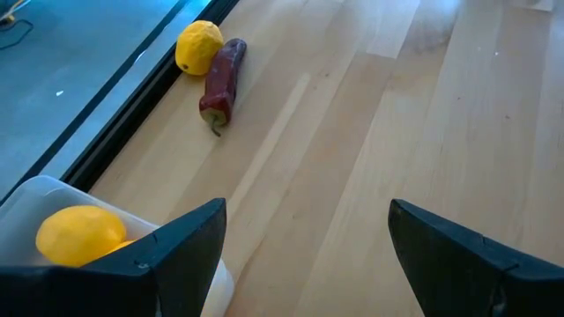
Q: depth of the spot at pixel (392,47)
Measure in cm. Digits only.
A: 33.1
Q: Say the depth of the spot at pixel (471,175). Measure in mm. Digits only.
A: 248
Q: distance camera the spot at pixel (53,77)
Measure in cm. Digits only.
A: 177.0
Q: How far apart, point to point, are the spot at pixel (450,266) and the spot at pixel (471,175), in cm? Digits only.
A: 21.4
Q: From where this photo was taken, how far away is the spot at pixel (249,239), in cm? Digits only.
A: 25.0
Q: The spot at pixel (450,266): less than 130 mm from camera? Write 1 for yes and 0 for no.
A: 1
